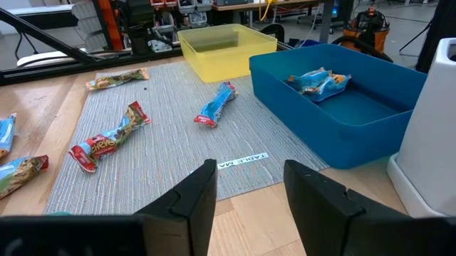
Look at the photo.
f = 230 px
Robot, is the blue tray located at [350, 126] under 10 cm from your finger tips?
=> no
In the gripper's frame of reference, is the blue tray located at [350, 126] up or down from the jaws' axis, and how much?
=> down by 2.1 cm
